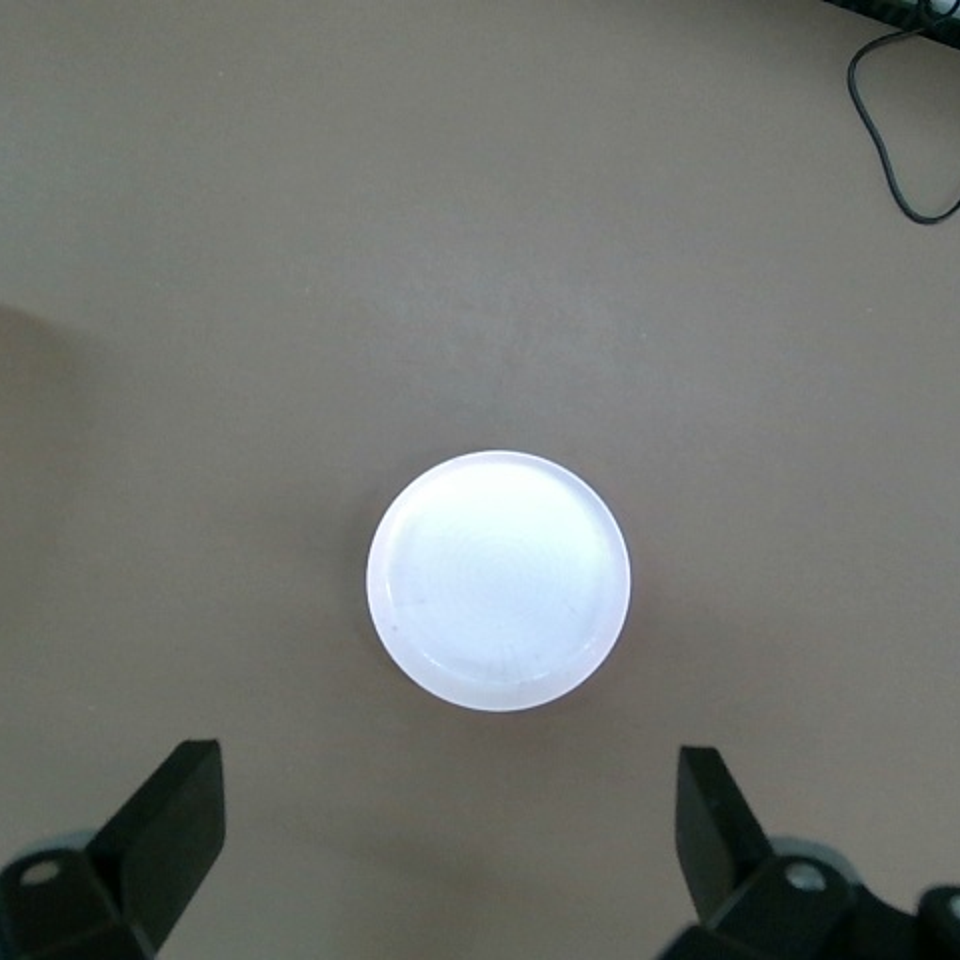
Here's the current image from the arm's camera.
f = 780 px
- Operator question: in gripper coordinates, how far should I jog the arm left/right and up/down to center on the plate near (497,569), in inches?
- 0.2 in to the right, 1.9 in down
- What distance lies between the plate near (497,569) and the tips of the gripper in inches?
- 15.5 in
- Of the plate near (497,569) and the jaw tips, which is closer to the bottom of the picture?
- the jaw tips
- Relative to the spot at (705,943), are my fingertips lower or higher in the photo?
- higher
